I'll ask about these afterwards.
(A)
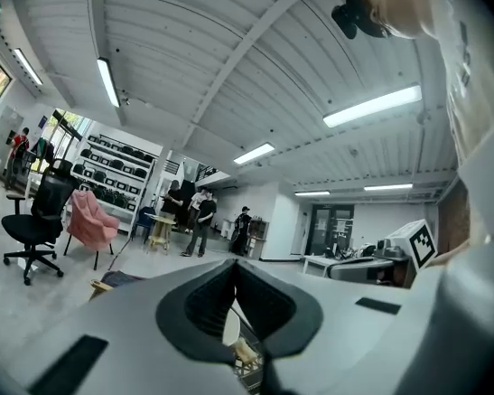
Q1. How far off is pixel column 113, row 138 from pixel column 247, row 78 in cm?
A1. 688cm

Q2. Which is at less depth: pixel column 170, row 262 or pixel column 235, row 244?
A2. Pixel column 170, row 262

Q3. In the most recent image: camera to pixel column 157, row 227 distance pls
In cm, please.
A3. 272cm

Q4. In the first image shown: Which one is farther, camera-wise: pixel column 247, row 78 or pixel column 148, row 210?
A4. Pixel column 148, row 210

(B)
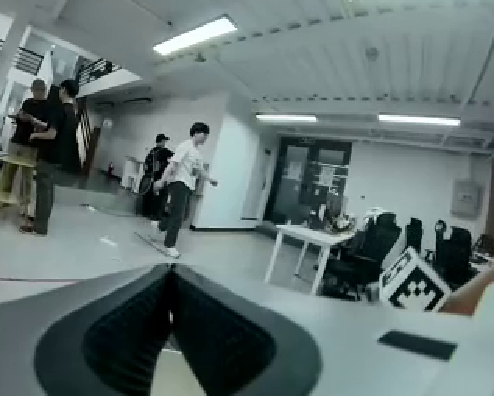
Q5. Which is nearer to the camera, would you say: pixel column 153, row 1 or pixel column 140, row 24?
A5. Pixel column 153, row 1

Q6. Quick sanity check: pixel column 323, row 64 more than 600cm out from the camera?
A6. No

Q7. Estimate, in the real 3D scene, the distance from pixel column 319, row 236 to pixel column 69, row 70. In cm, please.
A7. 745cm

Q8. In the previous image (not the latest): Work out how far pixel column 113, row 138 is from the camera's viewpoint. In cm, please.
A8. 432cm

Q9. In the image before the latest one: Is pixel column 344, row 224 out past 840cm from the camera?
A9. No

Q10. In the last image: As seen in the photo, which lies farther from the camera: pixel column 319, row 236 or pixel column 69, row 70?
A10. Pixel column 69, row 70

